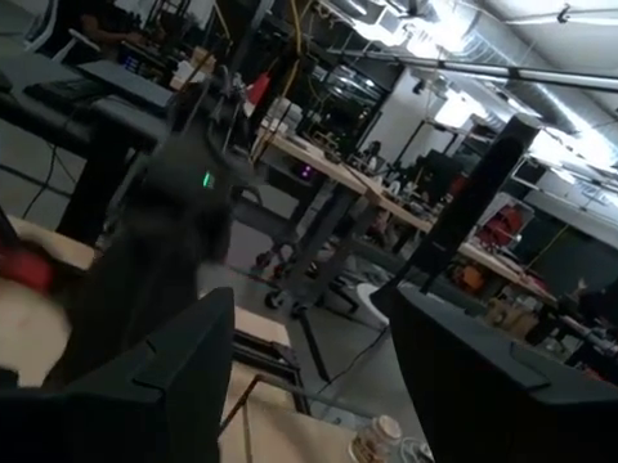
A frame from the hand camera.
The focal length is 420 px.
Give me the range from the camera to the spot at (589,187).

around 5.42 m

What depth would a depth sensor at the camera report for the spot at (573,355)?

around 2.69 m

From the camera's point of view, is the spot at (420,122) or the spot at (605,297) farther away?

the spot at (420,122)

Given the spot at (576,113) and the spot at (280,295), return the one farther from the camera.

the spot at (576,113)

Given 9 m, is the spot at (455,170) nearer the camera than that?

yes

